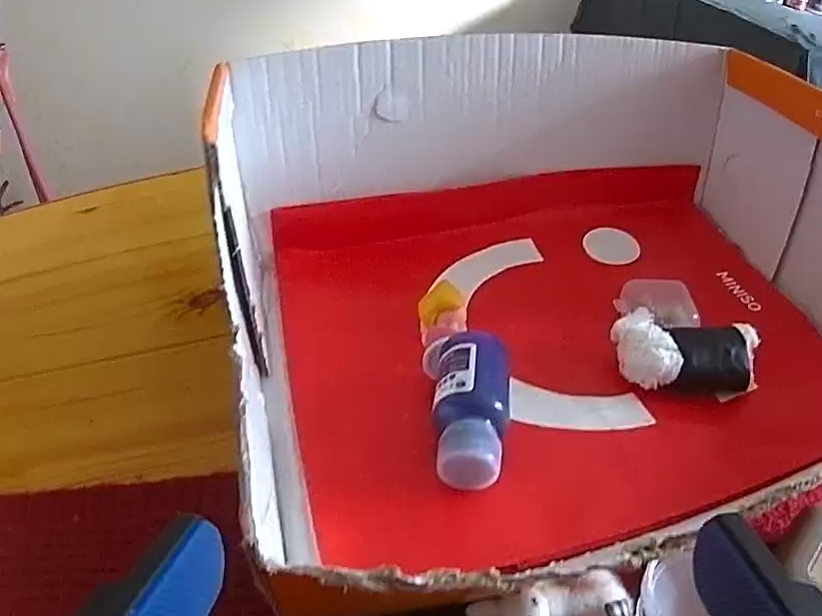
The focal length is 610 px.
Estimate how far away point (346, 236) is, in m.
0.31
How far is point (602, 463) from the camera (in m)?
0.22
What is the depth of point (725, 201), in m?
0.34
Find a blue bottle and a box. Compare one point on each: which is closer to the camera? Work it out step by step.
Blue bottle: at (474, 365), depth ≈ 21.7 cm
Box: at (791, 168), depth ≈ 28.2 cm
Comparison: 21.7 < 28.2
Closer: blue bottle
